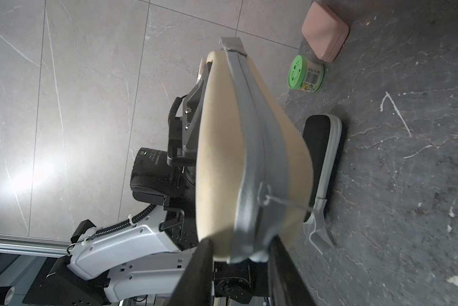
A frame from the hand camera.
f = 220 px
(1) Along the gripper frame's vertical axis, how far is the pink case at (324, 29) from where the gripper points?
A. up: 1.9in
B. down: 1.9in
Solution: A
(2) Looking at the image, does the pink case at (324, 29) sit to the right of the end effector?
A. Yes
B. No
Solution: A
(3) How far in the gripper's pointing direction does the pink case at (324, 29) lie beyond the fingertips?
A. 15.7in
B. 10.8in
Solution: A
